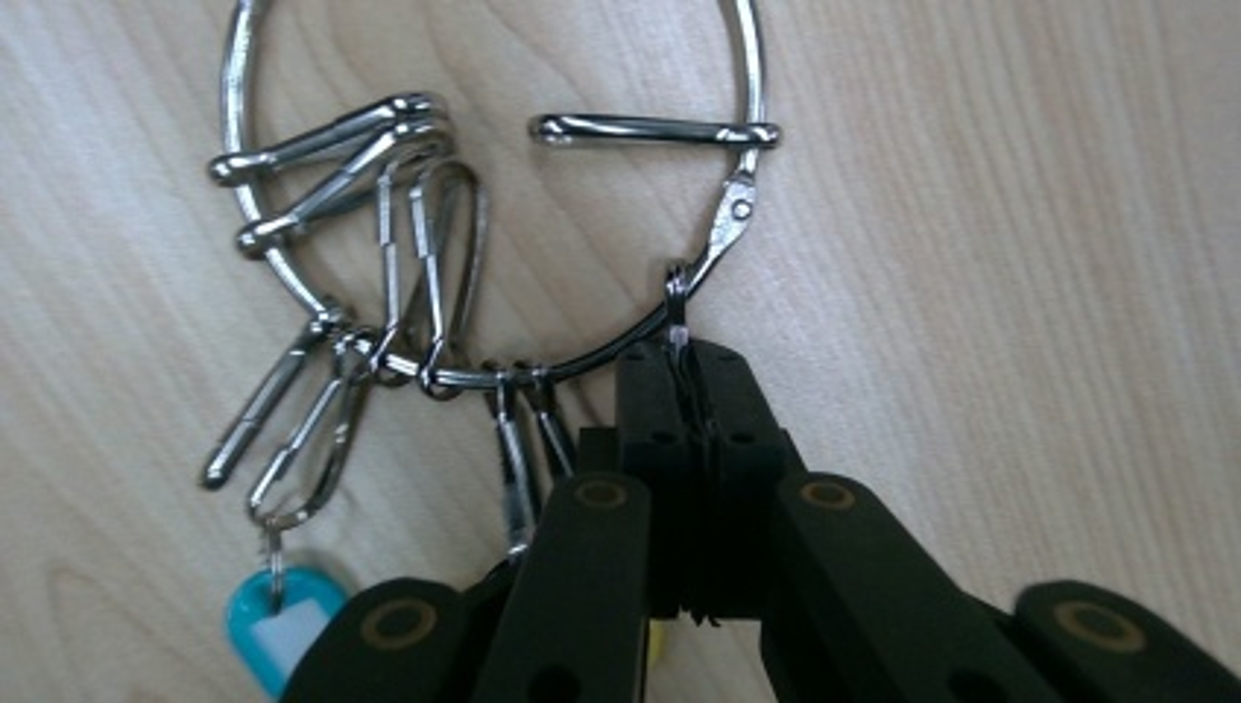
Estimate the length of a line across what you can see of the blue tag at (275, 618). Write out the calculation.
True size ≈ 2.0 cm
Opposite edges: (245, 661), (309, 570)
Size in the image = √((309 − 245)² + (661 − 570)²) = 111 px
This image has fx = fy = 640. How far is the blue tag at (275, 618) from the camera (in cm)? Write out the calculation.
Distance = focal length × true size / size in the image = 640 × 2.0 / 111 = 11.5 cm
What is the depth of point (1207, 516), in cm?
11.7
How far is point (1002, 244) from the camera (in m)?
0.108
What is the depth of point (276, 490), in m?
0.113
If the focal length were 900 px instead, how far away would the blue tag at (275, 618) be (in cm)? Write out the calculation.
Distance = focal length × true size / size in the image = 900 × 2.0 / 111 = 16.2 cm
